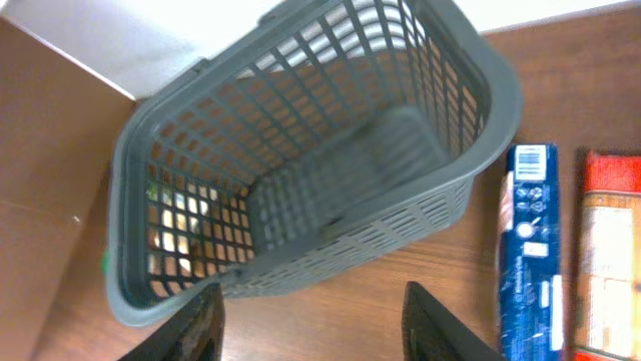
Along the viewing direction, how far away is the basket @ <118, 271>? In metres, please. 0.351
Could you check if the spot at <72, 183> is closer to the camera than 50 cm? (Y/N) N.
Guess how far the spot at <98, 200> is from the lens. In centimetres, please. 92.3
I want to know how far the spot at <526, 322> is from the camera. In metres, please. 0.341
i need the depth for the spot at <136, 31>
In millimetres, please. 750
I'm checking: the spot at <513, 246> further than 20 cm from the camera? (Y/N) Y.
